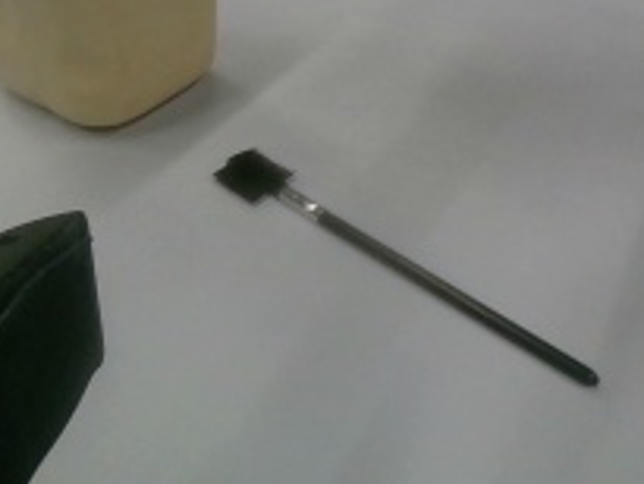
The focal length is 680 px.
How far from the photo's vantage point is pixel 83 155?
280 mm

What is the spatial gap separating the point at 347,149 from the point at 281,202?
0.155ft

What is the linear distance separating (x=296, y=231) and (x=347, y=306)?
0.04 m

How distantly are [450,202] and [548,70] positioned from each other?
0.450 feet

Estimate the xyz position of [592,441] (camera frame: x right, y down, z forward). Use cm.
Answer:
(8.3, 6.1, 20.9)

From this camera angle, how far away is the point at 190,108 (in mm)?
310

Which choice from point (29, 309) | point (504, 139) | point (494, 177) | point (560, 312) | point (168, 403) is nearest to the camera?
point (29, 309)

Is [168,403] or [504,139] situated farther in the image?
[504,139]

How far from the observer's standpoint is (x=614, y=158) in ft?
1.03

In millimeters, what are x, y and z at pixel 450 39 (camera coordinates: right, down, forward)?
(74, -116, 381)

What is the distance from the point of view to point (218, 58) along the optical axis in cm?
34.3

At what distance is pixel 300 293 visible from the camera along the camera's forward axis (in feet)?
0.79

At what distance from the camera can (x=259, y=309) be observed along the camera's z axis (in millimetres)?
233

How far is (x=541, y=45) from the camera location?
38.5 centimetres

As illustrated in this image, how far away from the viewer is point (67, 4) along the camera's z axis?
24.3 centimetres

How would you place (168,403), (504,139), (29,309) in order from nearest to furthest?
(29,309), (168,403), (504,139)

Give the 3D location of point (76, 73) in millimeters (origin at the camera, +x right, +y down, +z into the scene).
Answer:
(-95, -65, 264)

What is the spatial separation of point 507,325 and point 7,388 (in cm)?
18.9

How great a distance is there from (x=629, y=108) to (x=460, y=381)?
0.21 m

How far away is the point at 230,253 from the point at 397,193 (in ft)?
0.25

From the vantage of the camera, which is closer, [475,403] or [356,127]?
[475,403]

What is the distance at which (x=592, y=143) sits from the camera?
0.32 m

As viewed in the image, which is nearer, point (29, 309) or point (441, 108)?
point (29, 309)
